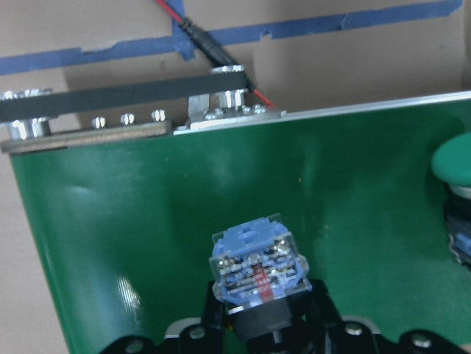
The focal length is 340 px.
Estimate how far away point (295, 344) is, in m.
0.131
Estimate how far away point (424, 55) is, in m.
0.232
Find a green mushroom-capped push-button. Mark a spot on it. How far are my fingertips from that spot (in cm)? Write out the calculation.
Where the fingertips would meet: at (263, 301), depth ≈ 16.0 cm
Green mushroom-capped push-button: at (452, 158), depth ≈ 16.6 cm
Forward = object depth − fingertip depth = 16.6 − 16.0 = 0.6 cm
Right of the fingertips ≈ 9.2 cm
Down from the fingertips ≈ -6.7 cm
Straight-line distance = √(forward² + right² + down²) = √(0.6² + 9.2² + (-6.7)²) = 11.4 cm
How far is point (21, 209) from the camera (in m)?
0.237
